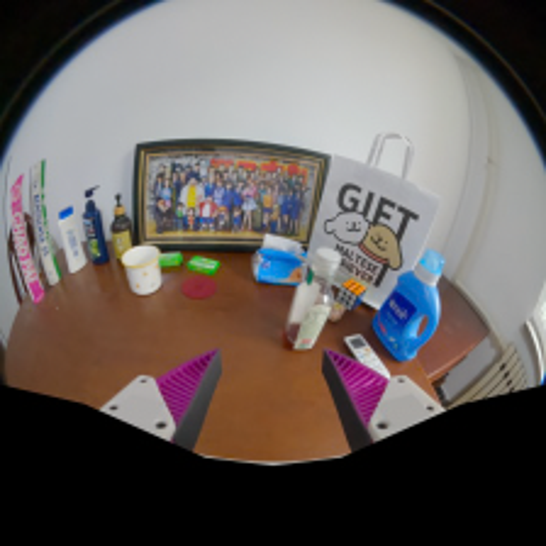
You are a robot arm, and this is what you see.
Which of the white cup and the spot at pixel (335, 162) is the camera farther from?
The spot at pixel (335, 162), by depth.
For my depth test, please say which of the spot at pixel (422, 154) and the framed group photograph near (232, 188) is the farther object.
The spot at pixel (422, 154).
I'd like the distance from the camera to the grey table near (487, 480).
I don't see the grey table anywhere in the frame.
Point to a blue container.
(281, 257)
Need to know if the spot at pixel (227, 96) is further from the camera than the spot at pixel (286, 430). Return a boolean.
true
From this vantage point, how far off is the table near (232, 342)?
Roughly 39 cm.
